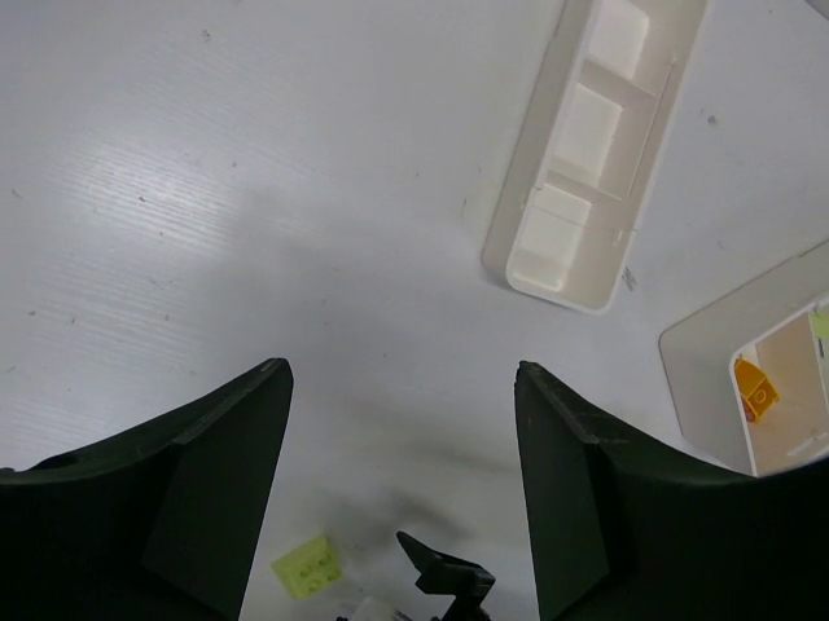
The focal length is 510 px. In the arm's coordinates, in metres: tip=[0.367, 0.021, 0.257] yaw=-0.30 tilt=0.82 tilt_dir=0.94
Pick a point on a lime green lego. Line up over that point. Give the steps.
Lime green lego: at (306, 569)
Going straight down, the gripper lands at: (300, 299)
Offset right in the image: about -0.001 m
Offset up in the image: about -0.212 m
Image right, in the arm's axes = (cos(yaw), sin(yaw)) = (cos(-0.30), sin(-0.30)) = (0.955, -0.296)
Image up, in the arm's axes = (-sin(yaw), cos(yaw)) = (0.296, 0.955)
Move = offset right * image right + offset up * image up = -0.001 * (0.955, -0.296) + (-0.212) * (0.296, 0.955) = (-0.064, -0.202) m
New position = tip + move = (0.367, 0.021) + (-0.064, -0.202) = (0.303, -0.181) m
Distance to move = sqrt((-0.064)^2 + (-0.202)^2) = 0.212 m
Already lined up (within 0.02 m)? 0.212 >= 0.02, so no
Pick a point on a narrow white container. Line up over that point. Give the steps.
Narrow white container: at (593, 132)
Going straight down, the gripper lands at: (300, 299)
Offset right in the image: about 0.246 m
Offset up in the image: about 0.138 m
Image right, in the arm's axes = (cos(yaw), sin(yaw)) = (cos(-0.30), sin(-0.30)) = (0.955, -0.296)
Image up, in the arm's axes = (-sin(yaw), cos(yaw)) = (0.296, 0.955)
Move = offset right * image right + offset up * image up = 0.246 * (0.955, -0.296) + 0.138 * (0.296, 0.955) = (0.276, 0.059) m
New position = tip + move = (0.367, 0.021) + (0.276, 0.059) = (0.643, 0.080) m
Distance to move = sqrt(0.276^2 + 0.059^2) = 0.282 m
Already lined up (within 0.02 m)? 0.282 >= 0.02, so no
